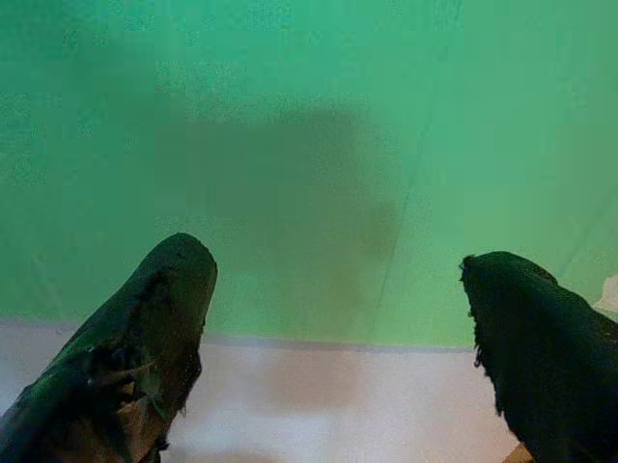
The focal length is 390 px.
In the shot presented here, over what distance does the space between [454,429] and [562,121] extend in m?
0.327

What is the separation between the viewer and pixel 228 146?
193 mm

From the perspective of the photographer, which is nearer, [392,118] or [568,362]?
[568,362]

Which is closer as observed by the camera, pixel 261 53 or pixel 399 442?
pixel 261 53

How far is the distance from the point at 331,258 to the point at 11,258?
206 millimetres

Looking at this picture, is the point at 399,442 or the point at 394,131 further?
the point at 399,442

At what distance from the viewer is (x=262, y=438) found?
408mm

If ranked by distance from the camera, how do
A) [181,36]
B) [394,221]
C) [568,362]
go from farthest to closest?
[394,221], [181,36], [568,362]

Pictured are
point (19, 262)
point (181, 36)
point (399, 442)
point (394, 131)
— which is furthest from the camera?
point (399, 442)

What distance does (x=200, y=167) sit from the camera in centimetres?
20.1

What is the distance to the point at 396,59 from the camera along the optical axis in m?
0.164

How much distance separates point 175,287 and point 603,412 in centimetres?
7.6

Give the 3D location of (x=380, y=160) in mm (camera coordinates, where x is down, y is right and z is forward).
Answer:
(-33, 35, 195)

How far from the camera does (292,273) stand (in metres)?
0.248

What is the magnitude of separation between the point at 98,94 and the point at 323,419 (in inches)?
13.34

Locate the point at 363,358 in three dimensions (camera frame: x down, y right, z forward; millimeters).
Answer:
(104, 42, 309)

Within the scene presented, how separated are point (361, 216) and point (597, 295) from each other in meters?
0.166

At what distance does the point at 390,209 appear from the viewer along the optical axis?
214 mm

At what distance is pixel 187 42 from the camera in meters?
0.163

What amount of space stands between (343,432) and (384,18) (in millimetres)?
381

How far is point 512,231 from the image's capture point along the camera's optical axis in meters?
0.219

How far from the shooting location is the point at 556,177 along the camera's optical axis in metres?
0.197

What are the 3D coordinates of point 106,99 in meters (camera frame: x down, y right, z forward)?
(-0.059, -0.094, 0.179)
